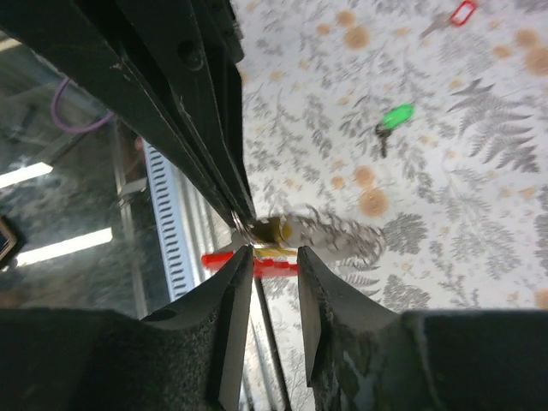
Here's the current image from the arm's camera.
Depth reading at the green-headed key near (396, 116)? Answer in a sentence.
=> The green-headed key near (396, 116) lies at roughly 48.5 cm from the camera.
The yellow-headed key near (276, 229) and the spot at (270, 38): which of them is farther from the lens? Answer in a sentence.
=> Comparing how far the yellow-headed key near (276, 229) and the spot at (270, 38) are from the camera, the farther is the spot at (270, 38).
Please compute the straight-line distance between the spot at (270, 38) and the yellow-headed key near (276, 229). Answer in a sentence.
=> In the real scene, the spot at (270, 38) and the yellow-headed key near (276, 229) are separated by 46.8 cm, point to point.
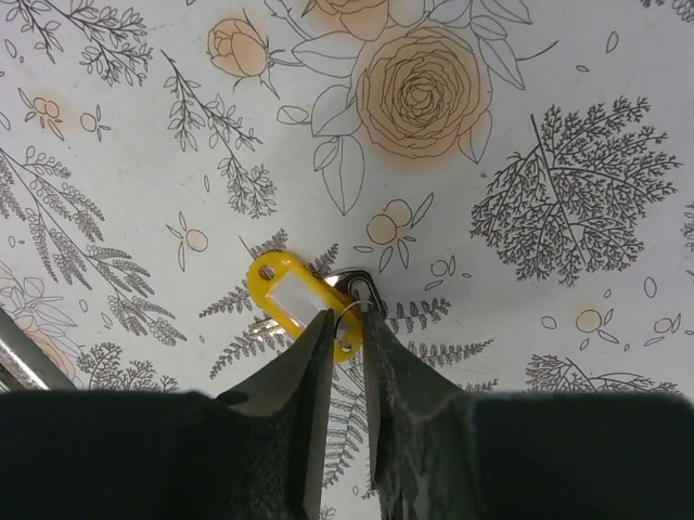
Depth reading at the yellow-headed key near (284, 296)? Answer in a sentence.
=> The yellow-headed key near (284, 296) lies at roughly 15.6 cm from the camera.
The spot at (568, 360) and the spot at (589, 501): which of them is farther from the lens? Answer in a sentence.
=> Comparing how far the spot at (568, 360) and the spot at (589, 501) are from the camera, the farther is the spot at (568, 360).
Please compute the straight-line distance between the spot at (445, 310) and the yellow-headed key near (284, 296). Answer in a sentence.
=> In the real scene, the spot at (445, 310) and the yellow-headed key near (284, 296) are separated by 5.9 cm, point to point.
